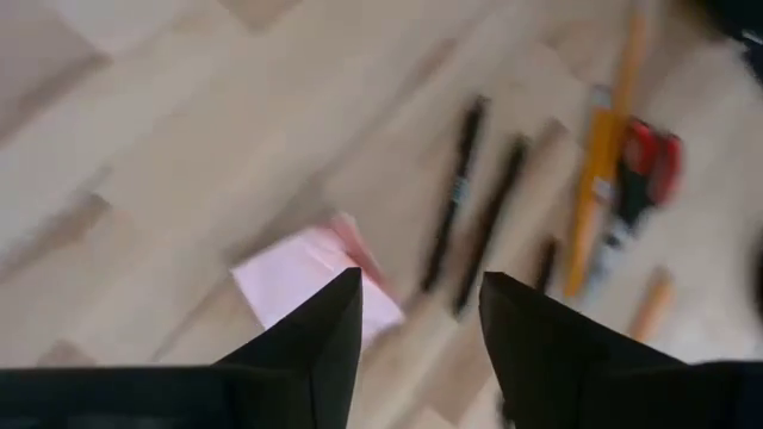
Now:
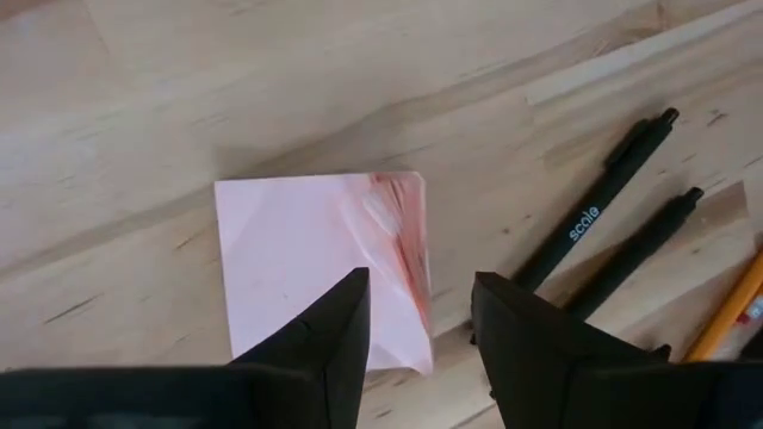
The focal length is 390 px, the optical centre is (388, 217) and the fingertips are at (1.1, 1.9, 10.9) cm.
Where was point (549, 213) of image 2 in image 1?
[437, 194]
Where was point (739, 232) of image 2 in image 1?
[568, 144]
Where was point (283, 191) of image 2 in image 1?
[271, 257]
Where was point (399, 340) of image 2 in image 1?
[377, 311]
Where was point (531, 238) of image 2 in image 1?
[433, 214]
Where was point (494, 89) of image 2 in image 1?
[368, 136]
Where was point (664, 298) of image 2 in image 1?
[541, 207]
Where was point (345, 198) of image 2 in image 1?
[307, 246]
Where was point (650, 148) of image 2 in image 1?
[480, 126]
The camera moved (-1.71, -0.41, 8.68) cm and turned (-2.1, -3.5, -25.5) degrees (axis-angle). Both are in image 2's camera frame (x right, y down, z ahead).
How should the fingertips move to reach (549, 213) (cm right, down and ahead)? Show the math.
In image 1: (437, 194)
Lens distortion: small
Without the rotation = (437, 194) rotated by (2.1, 3.5, 25.5) degrees = (469, 209)
Disparity in x = 469 - 549 = -80 px
Pixels from centre = 469 - 388 = 81 px
Depth = (focal length * move right - pixels from centre * move ahead) / disparity = (390 * (-1.71) - 81 * 8.68) / (-80) = (-666.9 - 703.08) / (-80) = -1369.98 / (-80) = 17.1 cm
Right of the camera = (x - centre x) * depth / focal length = (549 - 388) * 17.1 / 390 = 7.1 cm
Down from the camera = (y - centre y) * depth / focal length = (213 - 217) * 17.1 / 390 = -0.2 cm
Offset = (right, down, depth) - fingertips = (7.1, -0.2, 17.1) - (1.1, 1.9, 10.9) = (6.0, -2.1, 6.2) cm
Between the fingers? no
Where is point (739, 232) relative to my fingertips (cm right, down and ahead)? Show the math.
In image 1: (568, 144)
Lens distortion: small
Without the rotation = (568, 144) rotated by (2.1, 3.5, 25.5) degrees = (616, 220)
Disparity in x = 616 - 739 = -123 px
Pixels from centre = 616 - 388 = 228 px
Depth = (focal length * move right - pixels from centre * move ahead) / disparity = (390 * (-1.71) - 228 * 8.68) / (-123) = (-666.9 - 1979.04) / (-123) = -2645.94 / (-123) = 21.5 cm
Right of the camera ≈ 19.7 cm
Down from the camera ≈ 0.9 cm
Offset = (right, down, depth) - fingertips = (19.7, 0.9, 21.5) - (1.1, 1.9, 10.9) = (18.6, -1.0, 10.6) cm
Between the fingers? no
